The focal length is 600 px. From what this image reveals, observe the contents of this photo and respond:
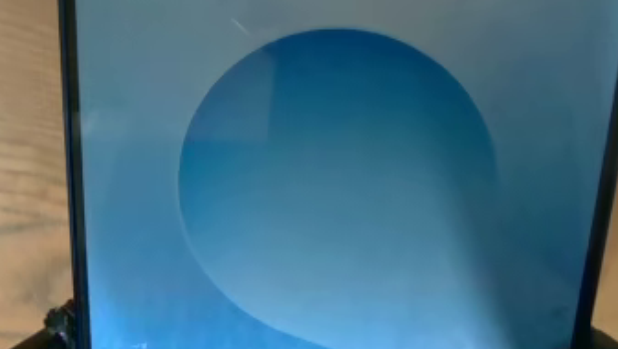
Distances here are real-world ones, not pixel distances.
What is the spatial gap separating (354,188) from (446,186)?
0.48 inches

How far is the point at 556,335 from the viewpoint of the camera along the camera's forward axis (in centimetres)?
8.4

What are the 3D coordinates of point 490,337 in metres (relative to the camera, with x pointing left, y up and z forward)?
(-0.026, -0.023, 0.084)

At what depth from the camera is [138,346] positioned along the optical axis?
0.09 metres

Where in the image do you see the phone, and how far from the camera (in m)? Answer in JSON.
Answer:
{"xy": [345, 186], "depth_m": 0.078}

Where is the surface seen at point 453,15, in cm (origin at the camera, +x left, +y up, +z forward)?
(-1.8, 2.0, 7.2)

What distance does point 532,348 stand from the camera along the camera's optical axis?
0.08 metres

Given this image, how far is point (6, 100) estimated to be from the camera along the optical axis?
0.968 ft

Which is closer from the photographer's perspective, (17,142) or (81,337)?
(81,337)

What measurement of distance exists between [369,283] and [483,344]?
19 mm

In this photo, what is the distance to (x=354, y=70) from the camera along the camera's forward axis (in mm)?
74

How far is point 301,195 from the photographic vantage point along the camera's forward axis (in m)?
0.08

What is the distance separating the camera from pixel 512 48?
0.07 m

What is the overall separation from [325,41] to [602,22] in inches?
1.36

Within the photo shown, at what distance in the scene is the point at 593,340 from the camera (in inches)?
3.51

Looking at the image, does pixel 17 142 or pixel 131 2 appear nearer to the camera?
pixel 131 2
